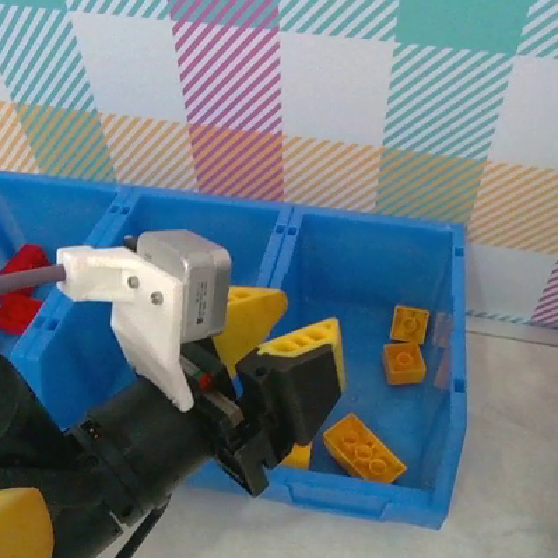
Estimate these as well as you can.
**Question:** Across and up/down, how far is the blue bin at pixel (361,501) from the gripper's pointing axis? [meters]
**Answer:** right: 0.032 m / down: 0.217 m

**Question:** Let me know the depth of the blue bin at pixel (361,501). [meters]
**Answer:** 0.384 m

